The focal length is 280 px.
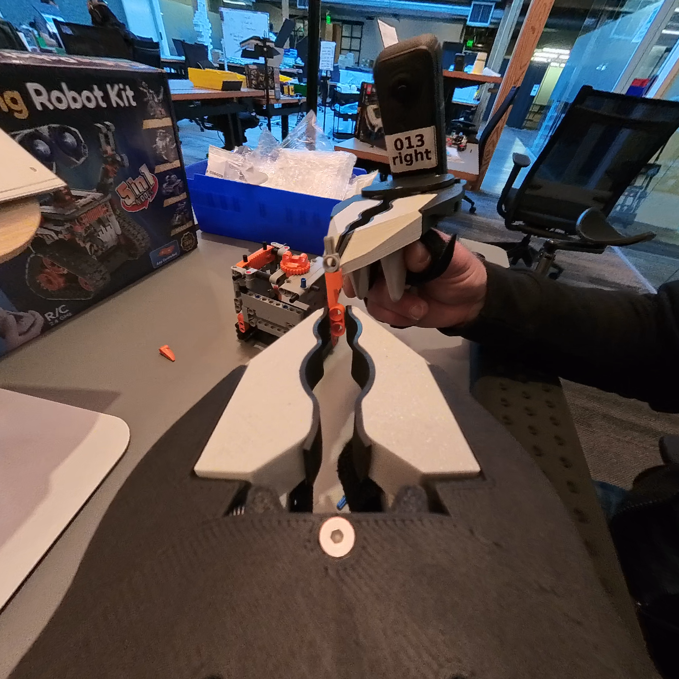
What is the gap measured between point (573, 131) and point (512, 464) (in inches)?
77.97

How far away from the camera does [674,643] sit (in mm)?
181

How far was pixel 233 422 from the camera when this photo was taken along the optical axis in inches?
2.94

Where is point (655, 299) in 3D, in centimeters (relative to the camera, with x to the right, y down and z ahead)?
(33.7, -4.3, 30.4)

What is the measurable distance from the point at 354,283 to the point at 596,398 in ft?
5.414

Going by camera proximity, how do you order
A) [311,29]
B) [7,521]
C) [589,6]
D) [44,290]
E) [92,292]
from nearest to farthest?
[7,521], [44,290], [92,292], [311,29], [589,6]

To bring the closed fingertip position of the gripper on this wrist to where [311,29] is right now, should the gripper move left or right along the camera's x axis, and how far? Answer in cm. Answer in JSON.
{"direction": "left", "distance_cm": 11.2}

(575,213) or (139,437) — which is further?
(575,213)

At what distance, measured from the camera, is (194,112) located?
1977 mm

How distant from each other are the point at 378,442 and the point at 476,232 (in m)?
3.012

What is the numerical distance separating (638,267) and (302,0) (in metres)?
6.711

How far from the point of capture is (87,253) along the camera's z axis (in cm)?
32.6

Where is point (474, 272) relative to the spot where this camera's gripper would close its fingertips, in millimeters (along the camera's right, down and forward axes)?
(115, -42, 92)

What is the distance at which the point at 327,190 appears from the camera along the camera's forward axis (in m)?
0.466

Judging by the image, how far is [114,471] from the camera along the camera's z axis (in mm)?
222

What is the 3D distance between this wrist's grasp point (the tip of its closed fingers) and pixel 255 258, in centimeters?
18.3

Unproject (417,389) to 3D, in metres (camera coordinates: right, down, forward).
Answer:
(0.023, 0.015, 0.085)

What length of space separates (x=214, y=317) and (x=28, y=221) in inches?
7.88

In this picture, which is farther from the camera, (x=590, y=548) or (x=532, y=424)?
(x=532, y=424)

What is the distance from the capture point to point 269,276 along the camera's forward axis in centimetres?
27.4

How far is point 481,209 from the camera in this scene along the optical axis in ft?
10.249

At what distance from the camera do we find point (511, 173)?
1714mm

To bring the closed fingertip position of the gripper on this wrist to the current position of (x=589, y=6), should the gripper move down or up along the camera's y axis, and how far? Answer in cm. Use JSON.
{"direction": "up", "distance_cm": 489.2}

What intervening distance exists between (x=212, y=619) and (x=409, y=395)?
6.2 cm

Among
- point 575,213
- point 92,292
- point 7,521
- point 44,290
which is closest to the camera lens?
point 7,521

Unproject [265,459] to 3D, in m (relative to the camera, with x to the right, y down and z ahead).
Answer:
(-0.017, 0.028, 0.066)

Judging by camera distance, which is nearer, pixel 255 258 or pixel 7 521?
pixel 7 521
